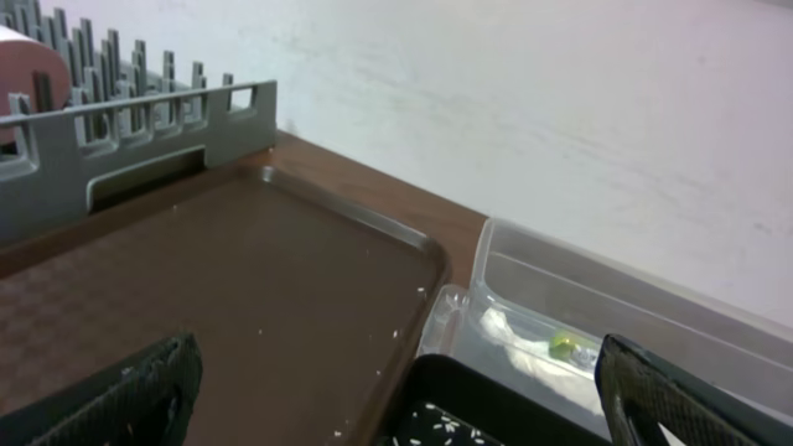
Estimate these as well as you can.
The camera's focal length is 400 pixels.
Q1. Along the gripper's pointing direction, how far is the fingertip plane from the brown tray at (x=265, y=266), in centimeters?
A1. 25.3

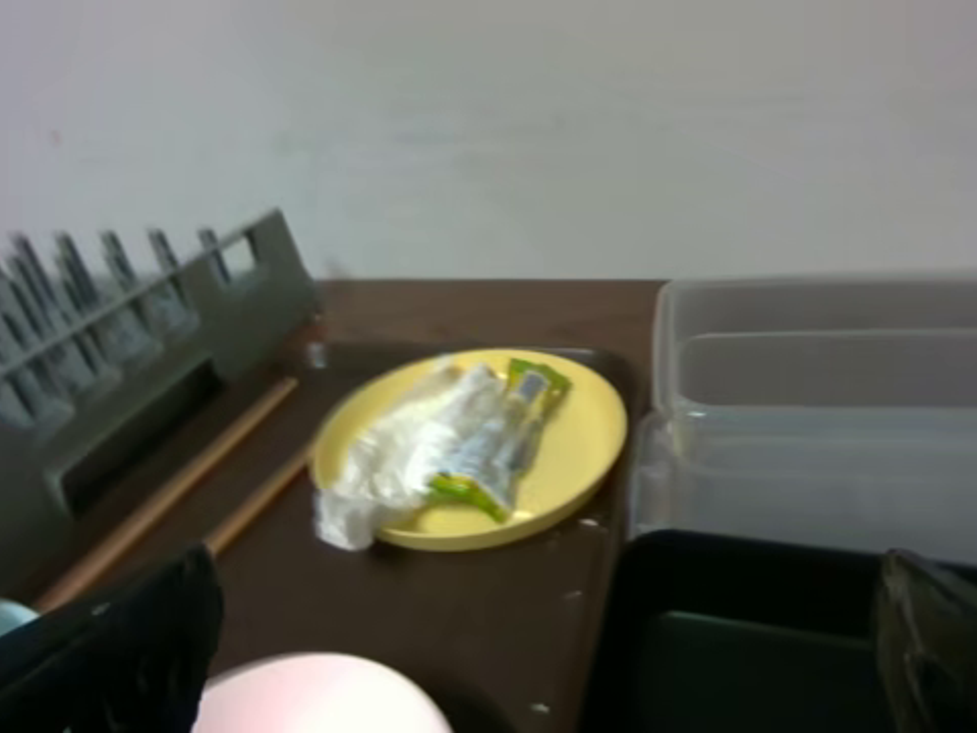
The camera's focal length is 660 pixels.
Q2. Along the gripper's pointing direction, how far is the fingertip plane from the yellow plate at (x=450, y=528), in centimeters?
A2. 20.4

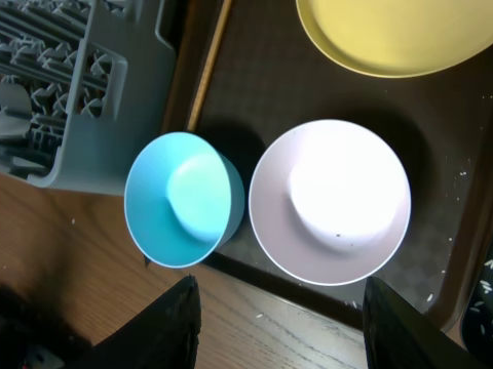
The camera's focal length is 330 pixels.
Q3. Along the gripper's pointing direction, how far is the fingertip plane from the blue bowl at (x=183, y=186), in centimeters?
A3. 24.1

